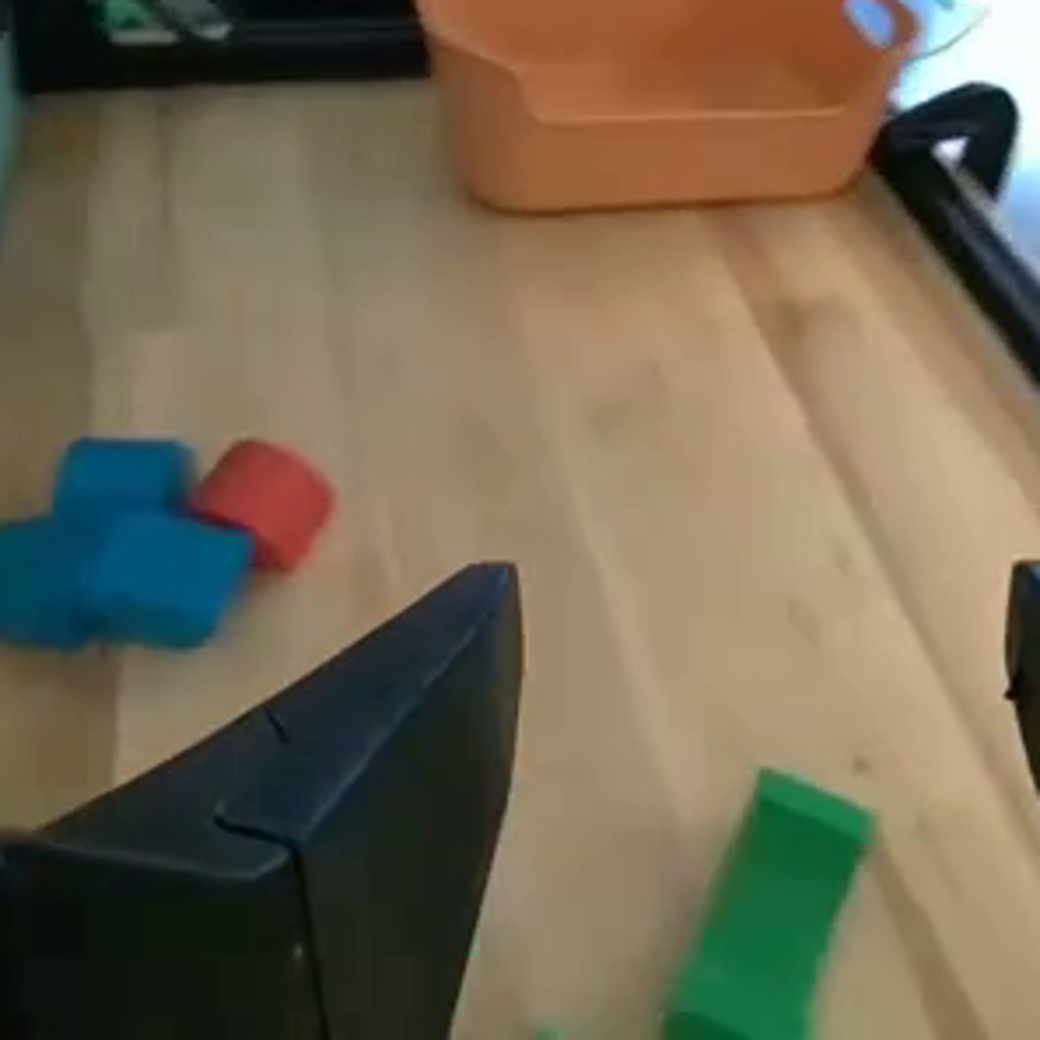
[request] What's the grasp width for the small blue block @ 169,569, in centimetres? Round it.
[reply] 4 centimetres
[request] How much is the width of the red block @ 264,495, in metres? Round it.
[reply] 0.04 metres
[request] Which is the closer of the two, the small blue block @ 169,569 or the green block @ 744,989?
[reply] The green block
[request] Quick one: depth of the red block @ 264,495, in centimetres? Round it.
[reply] 32 centimetres
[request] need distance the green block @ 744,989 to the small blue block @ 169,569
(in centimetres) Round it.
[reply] 18 centimetres
